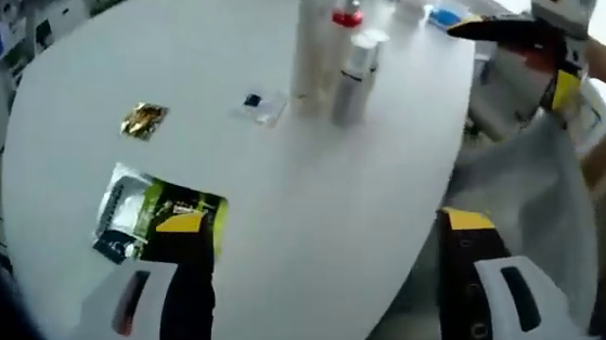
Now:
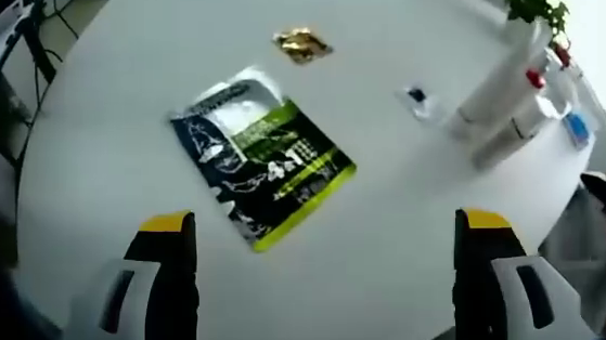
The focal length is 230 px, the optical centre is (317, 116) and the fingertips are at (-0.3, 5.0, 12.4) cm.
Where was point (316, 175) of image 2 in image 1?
[203, 222]
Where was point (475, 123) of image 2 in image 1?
[315, 92]
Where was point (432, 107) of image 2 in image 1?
[270, 103]
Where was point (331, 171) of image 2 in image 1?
[211, 212]
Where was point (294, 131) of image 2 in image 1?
[168, 200]
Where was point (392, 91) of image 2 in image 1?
[230, 111]
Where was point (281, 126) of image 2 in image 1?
[157, 202]
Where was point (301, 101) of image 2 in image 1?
[161, 172]
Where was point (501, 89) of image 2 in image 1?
[313, 51]
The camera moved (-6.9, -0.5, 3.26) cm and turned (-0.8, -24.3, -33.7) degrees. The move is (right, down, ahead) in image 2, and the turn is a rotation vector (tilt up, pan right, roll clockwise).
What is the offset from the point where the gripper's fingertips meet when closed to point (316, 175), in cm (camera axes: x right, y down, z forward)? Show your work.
Match in image 1: (203, 222)
Lens distortion: too large to triangulate
Depth ~ 20.0 cm
Right of the camera ~ -0.1 cm
Down from the camera ~ 5.3 cm
From the fingertips = (right, down, depth) - fingertips = (-0.1, 5.3, 20.0) - (-0.3, 5.0, 12.4) = (0.2, 0.3, 7.6) cm
Is that point where the fingertips would close? no
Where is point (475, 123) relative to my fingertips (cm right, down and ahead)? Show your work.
Match in image 1: (315, 92)
Lens distortion: too large to triangulate
Depth ~ 24.2 cm
Right of the camera ~ 20.0 cm
Down from the camera ~ 1.0 cm
From the fingertips = (right, down, depth) - fingertips = (20.0, 1.0, 24.2) - (-0.3, 5.0, 12.4) = (20.3, -4.0, 11.8) cm
Is that point where the fingertips would close? no
